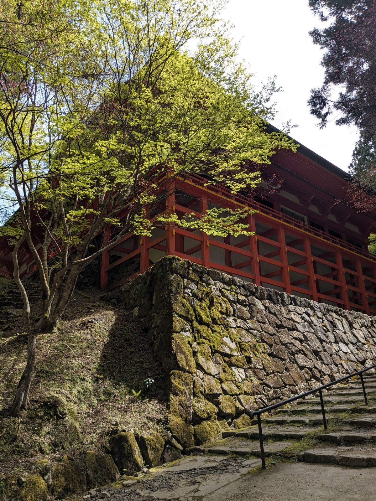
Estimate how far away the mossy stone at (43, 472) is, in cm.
431.6
